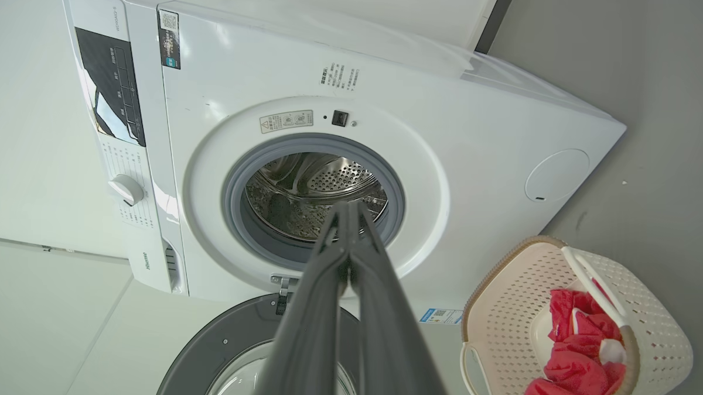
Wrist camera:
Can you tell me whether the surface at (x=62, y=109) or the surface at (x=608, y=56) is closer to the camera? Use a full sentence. Comparing how far the surface at (x=62, y=109) and the surface at (x=608, y=56) are from the camera, the nearer is the surface at (x=608, y=56).
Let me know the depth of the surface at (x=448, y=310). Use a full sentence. Relative to the camera, the surface at (x=448, y=310) sits at a depth of 763 mm.
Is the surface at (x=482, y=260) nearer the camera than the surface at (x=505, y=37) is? Yes
